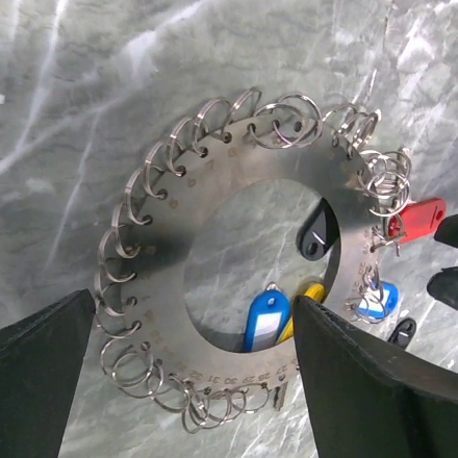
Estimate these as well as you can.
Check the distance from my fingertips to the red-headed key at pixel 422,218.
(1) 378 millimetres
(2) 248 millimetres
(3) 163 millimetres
(3)

